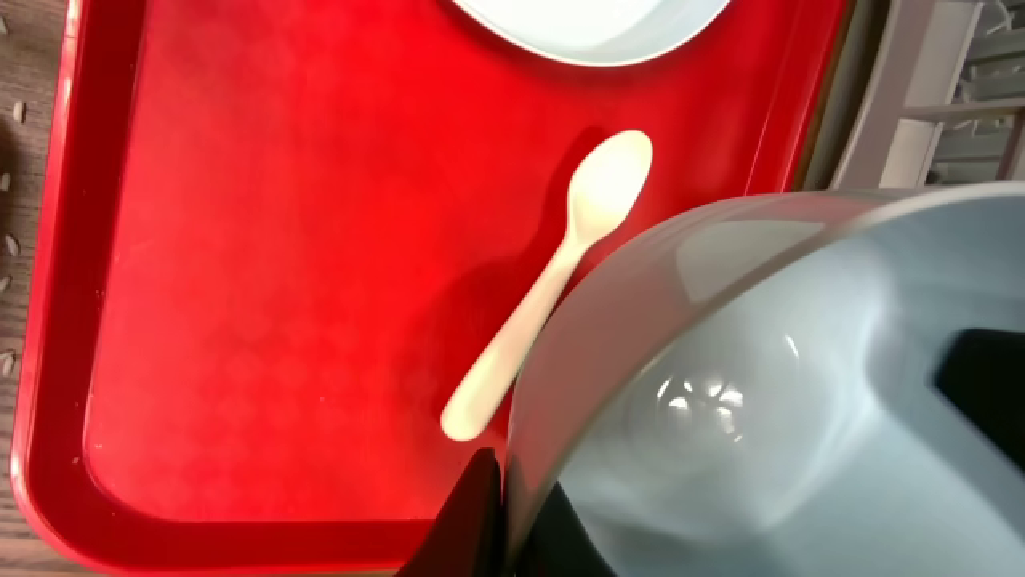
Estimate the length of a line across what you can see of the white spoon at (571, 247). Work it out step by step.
Physical size ≈ 15.6 cm
Endpoints: (465, 439), (635, 132)
Size in the image = √((635 − 465)² + (439 − 132)²) = 351 px
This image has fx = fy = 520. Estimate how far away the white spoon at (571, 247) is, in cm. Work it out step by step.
Distance from the camera = focal length × physical size ÷ size in the image = 520 × 15.6 ÷ 351 = 23.1 cm
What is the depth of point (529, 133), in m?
0.223
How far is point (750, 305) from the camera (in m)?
0.121
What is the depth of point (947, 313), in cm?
10.3
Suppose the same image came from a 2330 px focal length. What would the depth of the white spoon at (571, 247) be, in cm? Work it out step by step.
Distance from the camera = focal length × physical size ÷ size in the image = 2330 × 15.6 ÷ 351 = 103.6 cm
